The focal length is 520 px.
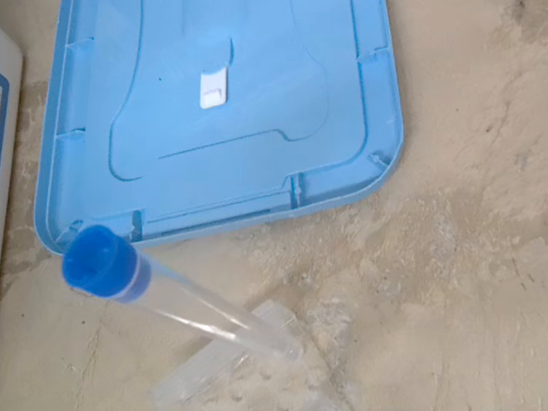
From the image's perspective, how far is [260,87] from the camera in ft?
1.13

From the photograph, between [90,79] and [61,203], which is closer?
[61,203]

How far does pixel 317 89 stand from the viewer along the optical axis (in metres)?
0.33

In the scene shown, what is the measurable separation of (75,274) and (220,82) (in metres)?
0.23

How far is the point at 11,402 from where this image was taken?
344 millimetres

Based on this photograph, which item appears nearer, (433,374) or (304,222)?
(433,374)

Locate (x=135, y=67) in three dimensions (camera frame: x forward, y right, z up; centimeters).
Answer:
(39.2, -9.6, 9.4)

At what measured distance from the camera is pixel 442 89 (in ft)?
0.99

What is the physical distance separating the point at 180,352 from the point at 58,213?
0.13m

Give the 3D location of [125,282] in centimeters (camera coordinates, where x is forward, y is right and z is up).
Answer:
(14.8, -3.8, -1.9)

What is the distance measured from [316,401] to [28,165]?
0.27m

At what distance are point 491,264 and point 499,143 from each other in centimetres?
6.5

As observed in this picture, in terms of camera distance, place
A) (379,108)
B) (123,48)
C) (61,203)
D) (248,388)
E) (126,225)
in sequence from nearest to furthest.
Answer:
(248,388), (379,108), (126,225), (61,203), (123,48)

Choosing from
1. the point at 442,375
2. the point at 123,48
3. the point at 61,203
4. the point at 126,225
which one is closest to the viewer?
the point at 442,375

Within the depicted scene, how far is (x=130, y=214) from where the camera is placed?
0.35 meters

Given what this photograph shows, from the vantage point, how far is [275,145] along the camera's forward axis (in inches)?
12.84

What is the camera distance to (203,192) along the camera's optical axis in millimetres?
335

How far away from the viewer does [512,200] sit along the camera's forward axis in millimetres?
265

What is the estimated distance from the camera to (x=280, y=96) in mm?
336

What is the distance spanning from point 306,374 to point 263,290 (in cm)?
5.2

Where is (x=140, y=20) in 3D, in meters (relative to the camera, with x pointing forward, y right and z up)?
(0.406, -0.096, 0.130)

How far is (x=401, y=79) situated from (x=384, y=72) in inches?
0.47

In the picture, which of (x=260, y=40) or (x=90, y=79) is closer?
(x=260, y=40)
